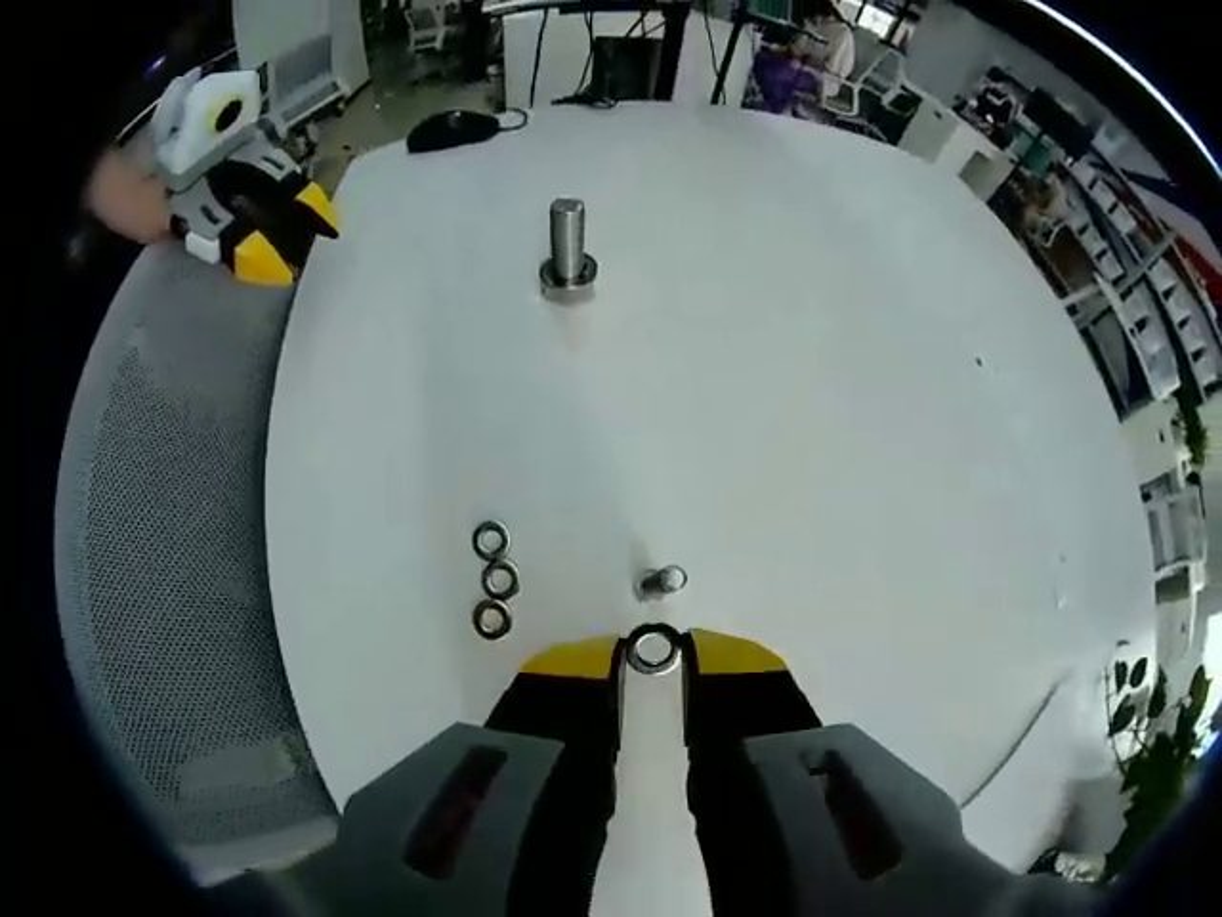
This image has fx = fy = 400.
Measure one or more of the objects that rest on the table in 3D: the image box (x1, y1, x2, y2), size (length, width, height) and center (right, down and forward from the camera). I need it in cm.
large metal bolt: [540, 199, 598, 304], [3.4, 2.2, 6.8], [-2.8, -12.0, 21.7] cm

